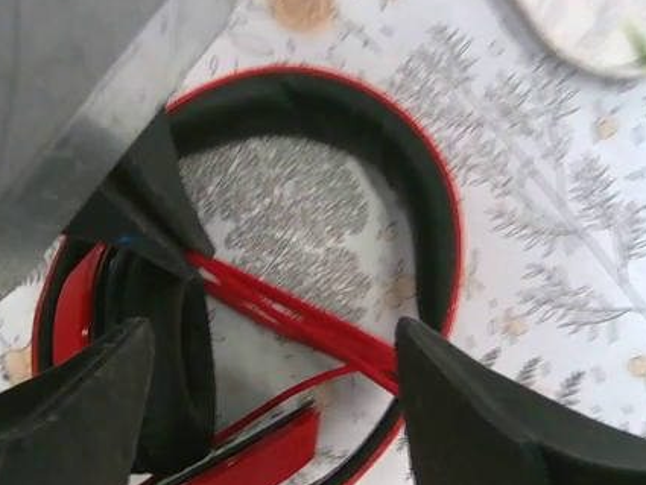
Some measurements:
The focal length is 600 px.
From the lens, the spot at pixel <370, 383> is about 27 centimeters away.
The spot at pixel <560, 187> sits 28 centimeters from the camera.
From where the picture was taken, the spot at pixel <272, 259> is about 27 centimeters away.
